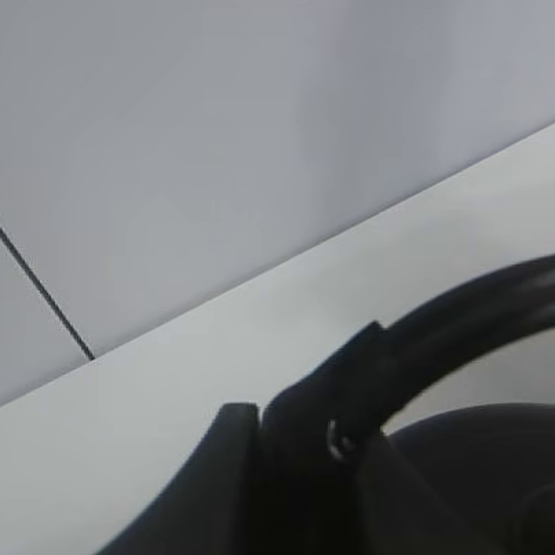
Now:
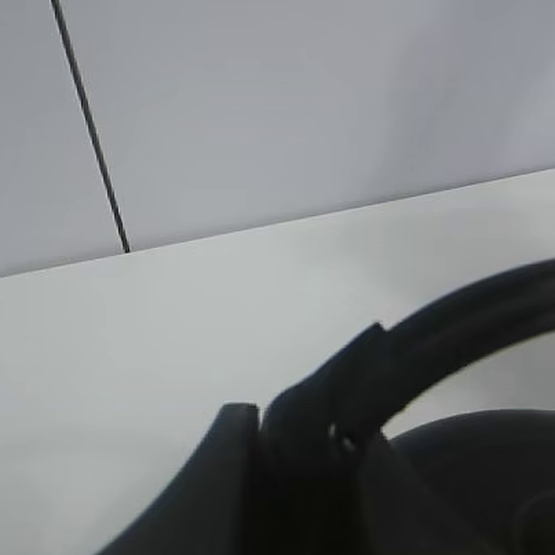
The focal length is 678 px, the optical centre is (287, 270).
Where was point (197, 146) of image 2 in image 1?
[128, 241]
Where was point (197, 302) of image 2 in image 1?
[168, 396]
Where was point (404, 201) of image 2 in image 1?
[351, 231]
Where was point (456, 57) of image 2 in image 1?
[356, 82]
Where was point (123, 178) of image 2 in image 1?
[64, 292]
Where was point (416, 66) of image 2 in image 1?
[319, 103]
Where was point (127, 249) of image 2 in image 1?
[91, 357]
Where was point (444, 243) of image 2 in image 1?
[397, 265]
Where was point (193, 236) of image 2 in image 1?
[153, 324]
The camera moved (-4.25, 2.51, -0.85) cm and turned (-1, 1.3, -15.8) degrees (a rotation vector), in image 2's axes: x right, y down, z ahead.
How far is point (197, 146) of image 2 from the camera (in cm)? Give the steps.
Match in image 1: (128, 241)
Lens distortion: small
Without the rotation = (128, 241) rotated by (1, -1.3, 15.8) degrees = (127, 184)
Shift in x = 127 − 197 = -70 px
Pixels from centre = 127 − 287 = -160 px
Depth = (focal length × move right − pixels from centre × move ahead) ÷ shift = (678 × (-4.25) − (-160) × (-0.85)) ÷ (-70) = (-2881.5 − 136) ÷ (-70) = -3017.5 ÷ (-70) = 43.1 cm
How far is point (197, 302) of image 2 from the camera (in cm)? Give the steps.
Match in image 1: (168, 396)
Lens distortion: small
Without the rotation = (168, 396) rotated by (1, -1.3, 15.8) degrees = (124, 345)
Shift in x = 124 − 197 = -73 px
Pixels from centre = 124 − 287 = -163 px
Depth = (focal length × move right − pixels from centre × move ahead) ÷ shift = (678 × (-4.25) − (-163) × (-0.85)) ÷ (-73) = (-2881.5 − 138.55) ÷ (-73) = -3020.05 ÷ (-73) = 41.4 cm
